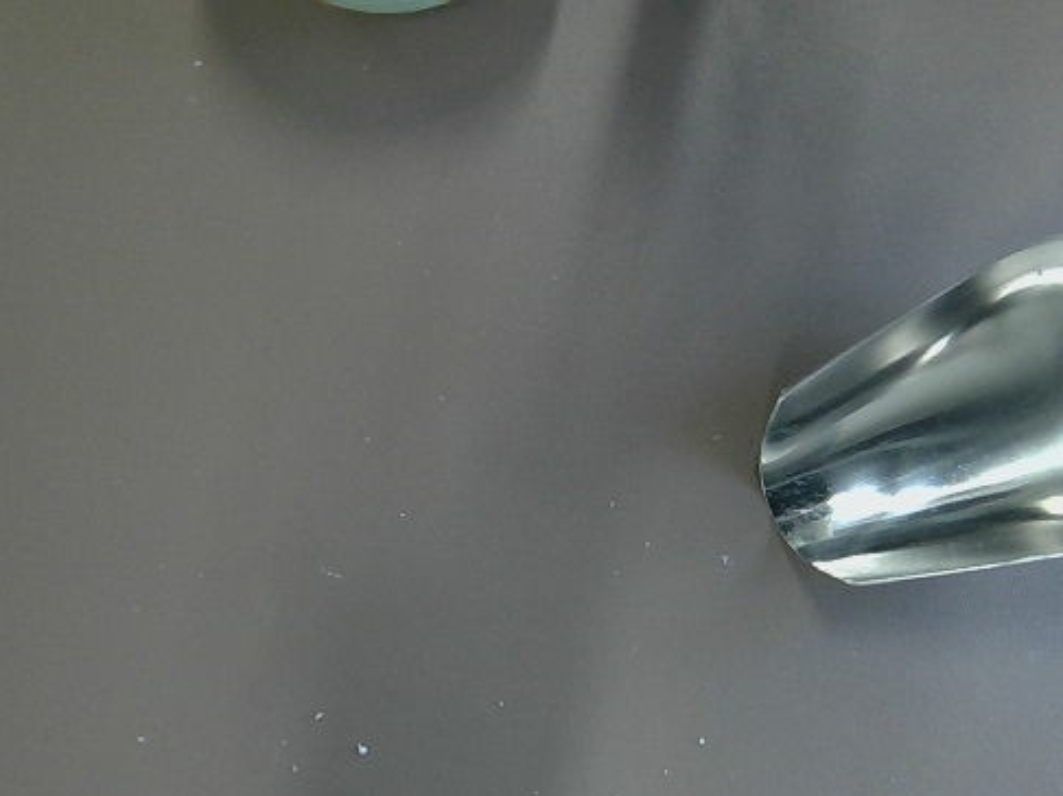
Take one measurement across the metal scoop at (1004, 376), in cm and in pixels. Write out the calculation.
Physical size ~ 9.5 cm
Edge pixels: (988, 266), (1033, 560)
Size in pixels = sqrt((1033 - 988)**2 + (560 - 266)**2) = 297 px
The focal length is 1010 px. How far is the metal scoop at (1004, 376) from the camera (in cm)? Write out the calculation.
Depth = focal length * physical size / size in pixels = 1010 * 9.5 / 297 = 32.3 cm
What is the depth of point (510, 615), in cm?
35.3
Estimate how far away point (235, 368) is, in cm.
36.8
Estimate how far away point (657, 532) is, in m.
0.352
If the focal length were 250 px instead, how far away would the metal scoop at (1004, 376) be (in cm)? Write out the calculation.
Depth = focal length * physical size / size in pixels = 250 * 9.5 / 297 = 8.0 cm
